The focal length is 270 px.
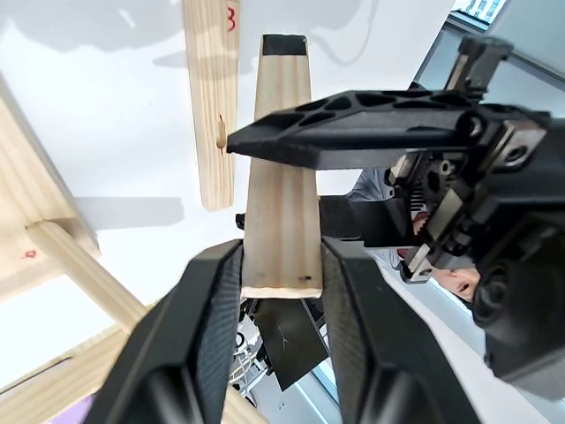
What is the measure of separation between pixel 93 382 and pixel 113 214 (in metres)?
0.151

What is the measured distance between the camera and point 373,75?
0.408m

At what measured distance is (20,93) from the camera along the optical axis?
0.156 meters

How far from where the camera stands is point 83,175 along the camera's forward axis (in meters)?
0.216

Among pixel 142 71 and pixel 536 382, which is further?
pixel 142 71

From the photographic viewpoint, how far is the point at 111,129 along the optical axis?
207 mm

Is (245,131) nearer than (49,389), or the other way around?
(245,131)

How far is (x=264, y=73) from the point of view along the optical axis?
0.150m

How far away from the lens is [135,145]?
0.229 meters

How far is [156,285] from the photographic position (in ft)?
1.309

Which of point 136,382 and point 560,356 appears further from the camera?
point 560,356

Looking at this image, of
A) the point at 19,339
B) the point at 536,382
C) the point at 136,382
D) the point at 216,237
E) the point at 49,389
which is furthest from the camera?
the point at 216,237

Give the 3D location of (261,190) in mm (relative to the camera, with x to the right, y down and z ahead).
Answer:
(-9, -16, 115)

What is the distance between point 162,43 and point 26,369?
41.1cm

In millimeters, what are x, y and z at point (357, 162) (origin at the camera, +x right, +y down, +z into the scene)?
(32, -28, 115)

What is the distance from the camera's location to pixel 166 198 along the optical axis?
293 millimetres

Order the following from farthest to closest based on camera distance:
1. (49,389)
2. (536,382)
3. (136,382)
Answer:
(49,389) → (536,382) → (136,382)

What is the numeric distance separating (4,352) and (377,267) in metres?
0.406

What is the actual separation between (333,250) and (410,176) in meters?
0.105

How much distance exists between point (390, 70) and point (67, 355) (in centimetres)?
65.2

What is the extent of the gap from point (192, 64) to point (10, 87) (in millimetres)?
115

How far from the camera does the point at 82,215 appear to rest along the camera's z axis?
240 mm

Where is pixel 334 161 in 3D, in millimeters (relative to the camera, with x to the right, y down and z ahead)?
(22, -28, 112)
